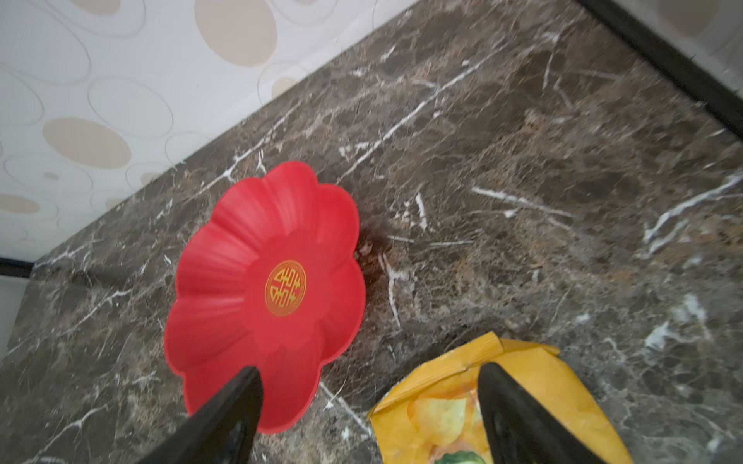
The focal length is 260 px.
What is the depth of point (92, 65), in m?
0.37
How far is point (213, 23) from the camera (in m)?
0.37
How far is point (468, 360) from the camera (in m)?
0.20
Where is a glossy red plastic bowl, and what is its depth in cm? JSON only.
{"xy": [267, 310], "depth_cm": 30.9}
